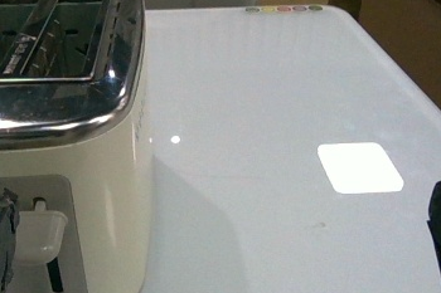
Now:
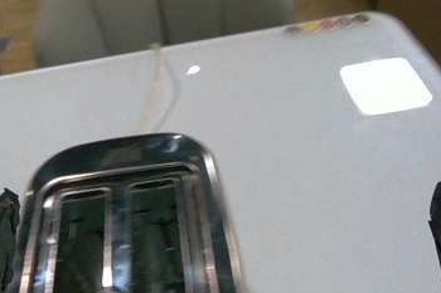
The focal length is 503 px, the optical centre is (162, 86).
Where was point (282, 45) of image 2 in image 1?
[239, 18]
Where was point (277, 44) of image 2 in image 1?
[234, 17]
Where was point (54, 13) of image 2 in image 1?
out of view
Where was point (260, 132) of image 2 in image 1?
[204, 67]
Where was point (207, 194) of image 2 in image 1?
[127, 1]
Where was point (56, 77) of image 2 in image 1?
hidden
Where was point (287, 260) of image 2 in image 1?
[209, 150]
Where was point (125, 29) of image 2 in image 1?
hidden
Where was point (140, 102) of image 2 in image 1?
hidden
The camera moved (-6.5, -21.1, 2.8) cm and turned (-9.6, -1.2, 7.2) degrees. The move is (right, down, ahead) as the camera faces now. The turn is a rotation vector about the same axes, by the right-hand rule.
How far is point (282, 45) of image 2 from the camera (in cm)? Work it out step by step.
Same point in image 1: (239, 18)
Lens distortion: small
Without the rotation = (239, 18) rotated by (9.6, 1.2, -7.2) degrees = (238, -81)
Parallax in y = -81 - 45 = -126 px
Pixels from centre = -81 - 86 = -167 px
Depth = (focal length * move down - pixels from centre * move ahead) / parallax = (503 * (-21.1) - (-167) * 2.8) / (-126) = (-10613.3 - (-467.6)) / (-126) = -10145.7 / (-126) = 80.5 cm
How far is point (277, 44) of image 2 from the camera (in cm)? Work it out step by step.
Same point in image 1: (234, 17)
Lens distortion: small
Without the rotation = (234, 17) rotated by (9.6, 1.2, -7.2) degrees = (233, -82)
Parallax in y = -82 - 44 = -126 px
Pixels from centre = -82 - 86 = -168 px
Depth = (focal length * move down - pixels from centre * move ahead) / parallax = (503 * (-21.1) - (-168) * 2.8) / (-126) = (-10613.3 - (-470.4)) / (-126) = -10142.9 / (-126) = 80.5 cm
